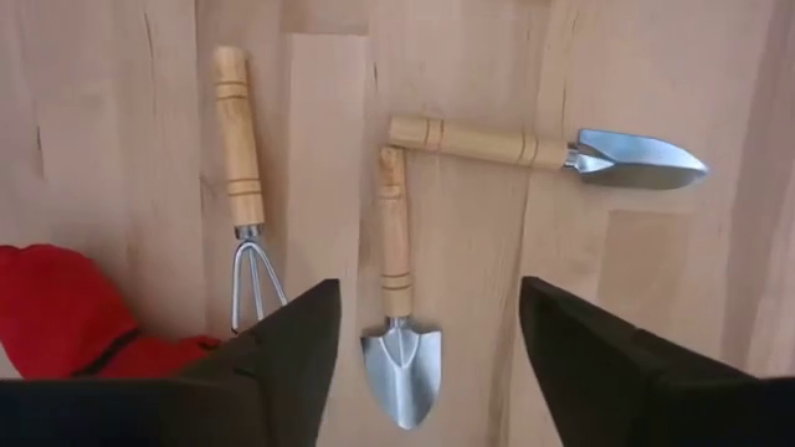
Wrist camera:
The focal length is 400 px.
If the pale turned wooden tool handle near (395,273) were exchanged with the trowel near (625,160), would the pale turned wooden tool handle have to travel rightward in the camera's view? yes
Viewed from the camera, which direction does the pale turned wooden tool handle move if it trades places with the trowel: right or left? right
